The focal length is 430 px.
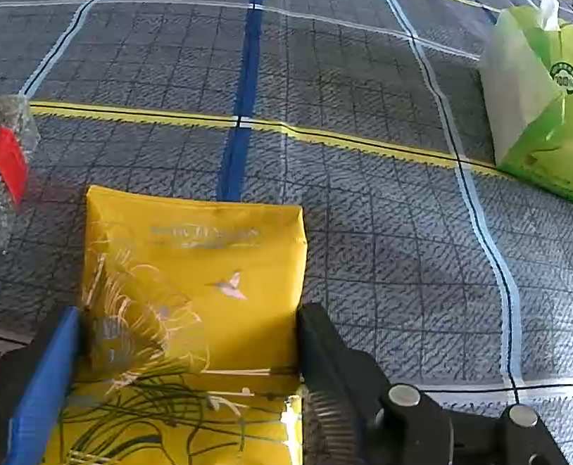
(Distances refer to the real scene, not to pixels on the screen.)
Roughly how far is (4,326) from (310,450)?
0.320 ft

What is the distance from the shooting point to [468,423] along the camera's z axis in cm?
7.9

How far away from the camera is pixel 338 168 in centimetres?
17.2

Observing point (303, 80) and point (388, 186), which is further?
point (303, 80)

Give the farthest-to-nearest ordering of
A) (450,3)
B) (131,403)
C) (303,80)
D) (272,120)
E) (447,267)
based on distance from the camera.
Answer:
(450,3) > (303,80) > (272,120) > (447,267) > (131,403)

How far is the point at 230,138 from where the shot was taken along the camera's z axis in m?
0.172

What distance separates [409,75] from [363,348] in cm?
16.1

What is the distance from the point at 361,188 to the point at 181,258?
0.267 ft

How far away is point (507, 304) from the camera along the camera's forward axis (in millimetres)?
147

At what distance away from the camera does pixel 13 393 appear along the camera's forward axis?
0.067m

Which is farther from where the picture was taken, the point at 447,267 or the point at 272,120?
the point at 272,120

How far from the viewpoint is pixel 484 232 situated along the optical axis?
16.7cm

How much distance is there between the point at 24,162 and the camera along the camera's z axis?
0.136 metres

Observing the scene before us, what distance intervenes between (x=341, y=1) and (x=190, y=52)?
0.435ft

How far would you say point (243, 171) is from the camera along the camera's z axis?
163 mm

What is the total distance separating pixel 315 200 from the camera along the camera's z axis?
0.526 feet

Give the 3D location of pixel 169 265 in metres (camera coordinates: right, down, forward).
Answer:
(-0.032, 0.009, 0.115)

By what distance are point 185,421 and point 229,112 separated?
0.425 feet

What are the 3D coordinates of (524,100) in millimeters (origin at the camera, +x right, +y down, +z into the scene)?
(114, -56, 173)

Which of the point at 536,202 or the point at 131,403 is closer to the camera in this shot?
the point at 131,403

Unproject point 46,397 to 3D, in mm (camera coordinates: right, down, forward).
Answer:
(-49, 37, 77)

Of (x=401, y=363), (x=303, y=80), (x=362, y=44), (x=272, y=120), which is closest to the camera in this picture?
(x=401, y=363)

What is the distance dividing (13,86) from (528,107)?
245 millimetres
